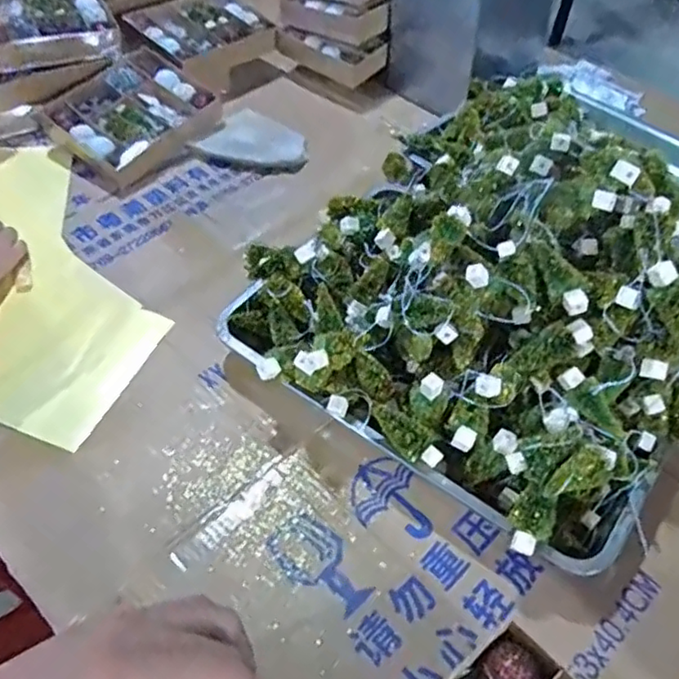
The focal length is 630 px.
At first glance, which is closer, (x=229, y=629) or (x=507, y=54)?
(x=229, y=629)

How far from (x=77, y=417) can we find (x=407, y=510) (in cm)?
34.5

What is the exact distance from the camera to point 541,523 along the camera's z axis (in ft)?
1.683

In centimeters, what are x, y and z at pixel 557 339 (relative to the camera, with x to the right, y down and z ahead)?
(19.0, 0.0, 55.2)

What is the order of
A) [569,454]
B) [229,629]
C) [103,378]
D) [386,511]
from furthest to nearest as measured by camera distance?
[103,378] > [386,511] > [569,454] > [229,629]

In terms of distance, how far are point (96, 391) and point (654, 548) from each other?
0.567 m

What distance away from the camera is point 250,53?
1.061 meters

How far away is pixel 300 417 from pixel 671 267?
36.9 centimetres

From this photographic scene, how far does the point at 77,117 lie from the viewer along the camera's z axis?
91.7 cm

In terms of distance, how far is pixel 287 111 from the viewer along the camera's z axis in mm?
1135

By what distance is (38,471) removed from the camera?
2.000 feet

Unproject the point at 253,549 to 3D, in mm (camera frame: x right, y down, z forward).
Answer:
(-78, 190, 567)

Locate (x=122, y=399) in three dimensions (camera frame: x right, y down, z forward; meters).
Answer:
(-0.227, 0.063, 0.656)

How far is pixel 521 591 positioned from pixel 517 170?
0.390 metres

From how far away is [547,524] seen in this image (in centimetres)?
51.5

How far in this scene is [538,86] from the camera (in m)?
0.892

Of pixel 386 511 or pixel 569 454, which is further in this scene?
pixel 386 511

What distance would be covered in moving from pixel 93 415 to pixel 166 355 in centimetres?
9.8

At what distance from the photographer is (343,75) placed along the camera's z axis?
103.4 centimetres

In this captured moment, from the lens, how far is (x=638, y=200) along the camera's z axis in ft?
1.814

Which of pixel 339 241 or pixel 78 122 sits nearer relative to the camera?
pixel 339 241

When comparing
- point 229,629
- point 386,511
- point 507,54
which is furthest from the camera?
point 507,54

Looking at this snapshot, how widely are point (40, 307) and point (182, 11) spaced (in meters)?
0.601
